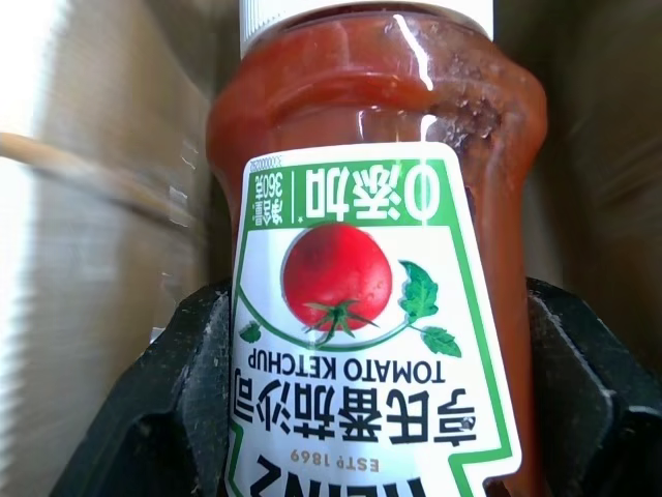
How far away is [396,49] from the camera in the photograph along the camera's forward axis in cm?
6.3

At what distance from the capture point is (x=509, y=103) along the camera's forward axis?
0.07 metres

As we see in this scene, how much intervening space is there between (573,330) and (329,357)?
4.0cm

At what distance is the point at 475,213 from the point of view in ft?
0.21

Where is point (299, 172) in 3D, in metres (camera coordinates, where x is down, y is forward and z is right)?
(-0.012, 0.066, -0.005)

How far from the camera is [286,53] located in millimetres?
69

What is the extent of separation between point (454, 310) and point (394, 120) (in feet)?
0.10

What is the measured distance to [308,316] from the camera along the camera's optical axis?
0.210ft

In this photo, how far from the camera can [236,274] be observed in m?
0.07

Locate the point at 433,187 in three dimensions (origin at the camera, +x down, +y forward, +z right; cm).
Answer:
(-0.9, 6.2, 1.6)

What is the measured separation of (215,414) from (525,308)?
0.06 metres

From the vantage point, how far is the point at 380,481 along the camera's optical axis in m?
0.06

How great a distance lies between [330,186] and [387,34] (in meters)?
0.03

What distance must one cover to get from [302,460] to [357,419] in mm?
11

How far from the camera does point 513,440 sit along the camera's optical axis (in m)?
0.06

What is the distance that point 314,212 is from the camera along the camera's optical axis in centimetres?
6.4

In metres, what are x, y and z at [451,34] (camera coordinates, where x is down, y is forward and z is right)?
(-0.035, 0.066, 0.020)

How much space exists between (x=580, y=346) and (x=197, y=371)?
61mm
